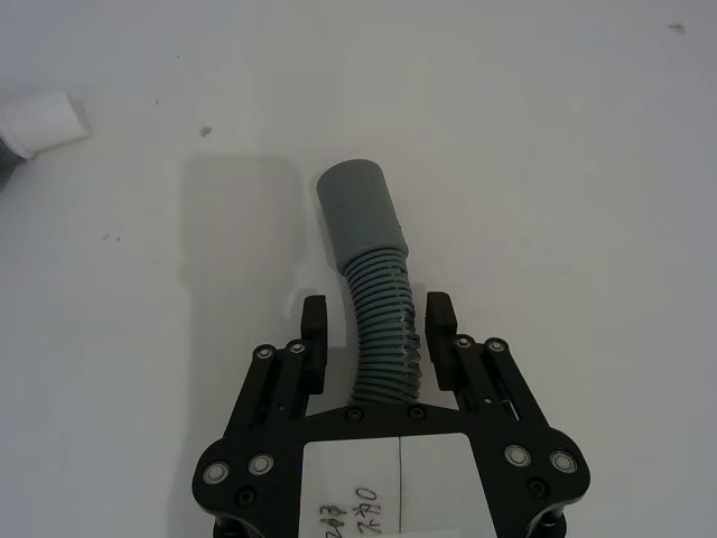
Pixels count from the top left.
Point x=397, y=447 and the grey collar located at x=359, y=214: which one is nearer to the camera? point x=397, y=447
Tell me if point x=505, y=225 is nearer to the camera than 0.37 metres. yes
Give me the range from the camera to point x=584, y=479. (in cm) 10.1 centimetres
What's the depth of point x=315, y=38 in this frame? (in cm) 19.8 centimetres
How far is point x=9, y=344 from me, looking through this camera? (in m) 0.143 metres
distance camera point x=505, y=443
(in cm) 10.8 centimetres
